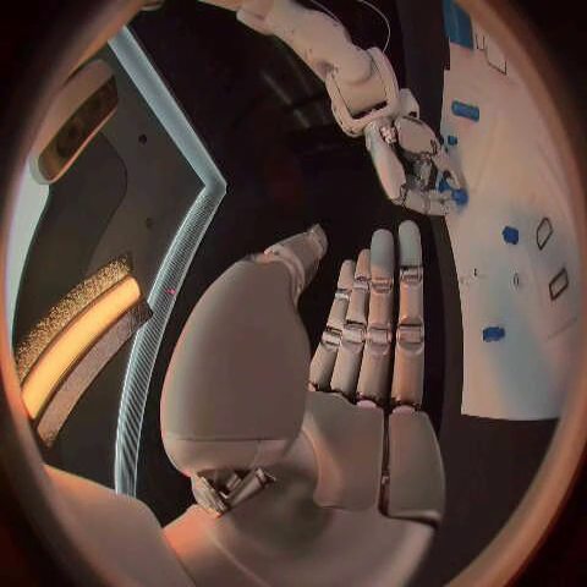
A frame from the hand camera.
distance the spot at pixel (155, 291) and the spot at pixel (166, 236)
I need it in cm. Round it. Tell me briefly. Somewhere around 42 centimeters.
Give the depth of the spot at pixel (170, 219) relative to the camera. I need it in cm. Round it. Tell me briefly. Somewhere near 123 centimeters.
i need the depth for the spot at pixel (229, 219)
I need it in cm. Round it. Tell me briefly. Around 131 centimeters.
The spot at pixel (155, 258) — depth? I need it in cm. Round it. Tell me briefly. Depth: 114 centimeters.
